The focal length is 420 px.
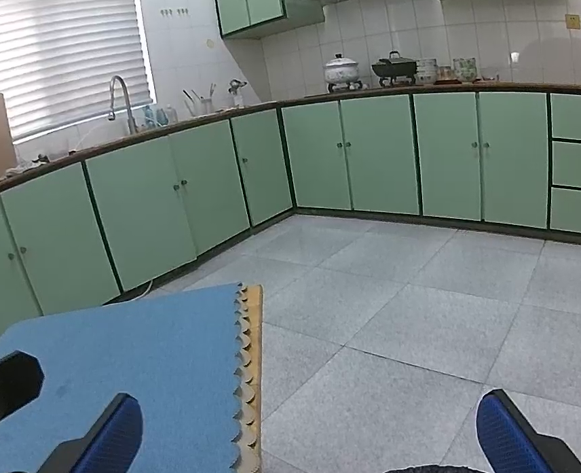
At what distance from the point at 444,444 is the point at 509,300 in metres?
0.75

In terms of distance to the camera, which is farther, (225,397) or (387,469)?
(387,469)

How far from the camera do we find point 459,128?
6.331 feet

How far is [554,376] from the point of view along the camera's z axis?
972mm

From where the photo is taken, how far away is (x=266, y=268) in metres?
2.07

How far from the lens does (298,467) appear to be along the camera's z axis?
881 mm

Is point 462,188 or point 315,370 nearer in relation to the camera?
point 315,370

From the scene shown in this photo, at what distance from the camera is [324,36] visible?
2.79 m

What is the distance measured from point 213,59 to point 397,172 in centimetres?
158.7

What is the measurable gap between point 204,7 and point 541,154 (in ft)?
7.96

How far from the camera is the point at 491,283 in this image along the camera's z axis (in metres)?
1.53

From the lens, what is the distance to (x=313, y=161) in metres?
2.61

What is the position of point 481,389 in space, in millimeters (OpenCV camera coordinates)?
(524, 411, 1005)

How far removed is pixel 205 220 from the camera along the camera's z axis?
2274mm

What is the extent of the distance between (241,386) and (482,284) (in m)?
1.36

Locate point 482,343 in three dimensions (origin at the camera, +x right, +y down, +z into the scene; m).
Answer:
(0.608, 0.331, 1.195)

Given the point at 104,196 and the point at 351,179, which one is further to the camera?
the point at 351,179
